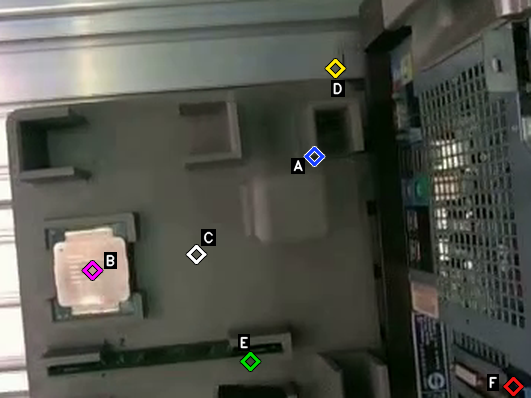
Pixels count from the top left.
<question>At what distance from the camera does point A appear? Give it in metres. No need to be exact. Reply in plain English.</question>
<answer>Around 0.35 m.</answer>
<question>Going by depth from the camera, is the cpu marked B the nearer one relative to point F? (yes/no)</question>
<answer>no</answer>
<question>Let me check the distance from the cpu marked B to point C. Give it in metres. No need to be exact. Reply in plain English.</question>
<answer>I'd say 0.06 m.</answer>
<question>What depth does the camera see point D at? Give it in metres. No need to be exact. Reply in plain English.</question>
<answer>0.38 m, roughly.</answer>
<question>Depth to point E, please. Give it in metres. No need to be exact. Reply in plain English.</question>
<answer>About 0.37 m.</answer>
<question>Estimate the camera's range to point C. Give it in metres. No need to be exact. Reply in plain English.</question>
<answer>Point C sits about 0.37 m away.</answer>
